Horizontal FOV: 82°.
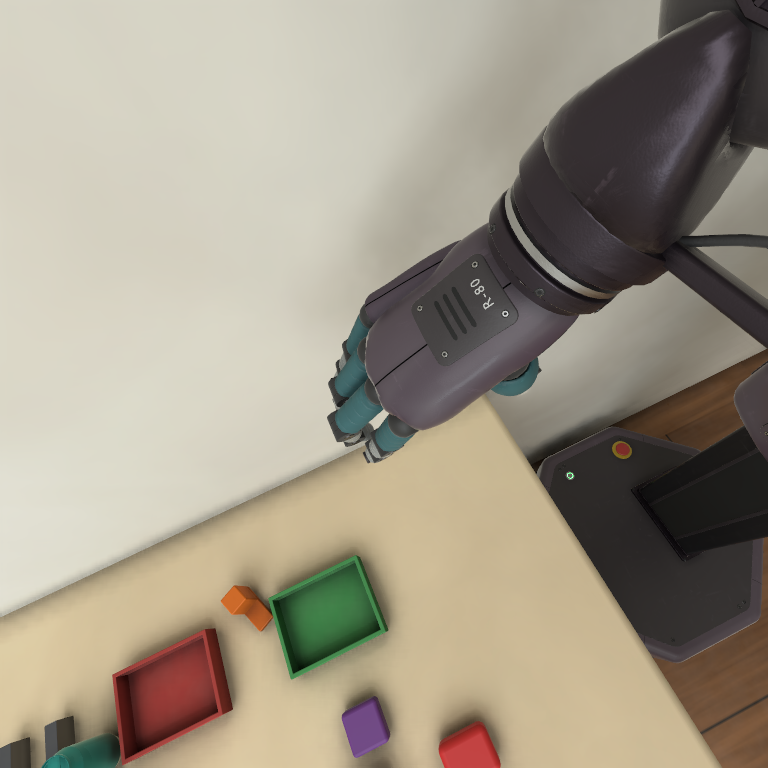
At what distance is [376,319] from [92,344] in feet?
0.76

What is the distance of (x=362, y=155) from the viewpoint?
0.952 feet

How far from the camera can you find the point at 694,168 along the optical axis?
11.2 centimetres

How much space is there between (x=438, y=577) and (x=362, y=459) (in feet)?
0.66

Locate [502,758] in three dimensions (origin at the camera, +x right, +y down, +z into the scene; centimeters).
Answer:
(13.6, 43.1, 50.9)

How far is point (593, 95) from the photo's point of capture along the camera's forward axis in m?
0.12

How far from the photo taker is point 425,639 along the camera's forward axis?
1.877 feet

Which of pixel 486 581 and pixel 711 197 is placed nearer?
pixel 711 197

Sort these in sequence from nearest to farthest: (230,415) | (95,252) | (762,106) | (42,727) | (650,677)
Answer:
(762,106)
(95,252)
(230,415)
(650,677)
(42,727)

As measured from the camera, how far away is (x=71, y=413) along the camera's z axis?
1.223 ft

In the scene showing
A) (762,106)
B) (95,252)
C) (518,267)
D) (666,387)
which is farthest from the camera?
(666,387)

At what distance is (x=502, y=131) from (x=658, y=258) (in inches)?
9.12

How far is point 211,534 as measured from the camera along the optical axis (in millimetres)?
671

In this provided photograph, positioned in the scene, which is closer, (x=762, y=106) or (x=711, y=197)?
(x=762, y=106)

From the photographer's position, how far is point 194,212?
0.900 ft

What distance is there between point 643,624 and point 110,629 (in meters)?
1.04

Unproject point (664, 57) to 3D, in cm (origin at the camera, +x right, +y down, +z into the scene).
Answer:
(6.6, -7.7, 10.4)

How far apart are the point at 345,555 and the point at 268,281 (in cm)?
43.5

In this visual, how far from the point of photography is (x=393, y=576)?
2.003ft

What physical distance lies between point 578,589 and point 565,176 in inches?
23.01

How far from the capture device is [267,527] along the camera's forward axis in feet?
2.18

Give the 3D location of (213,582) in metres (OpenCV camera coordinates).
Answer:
(-0.247, 0.287, 0.640)
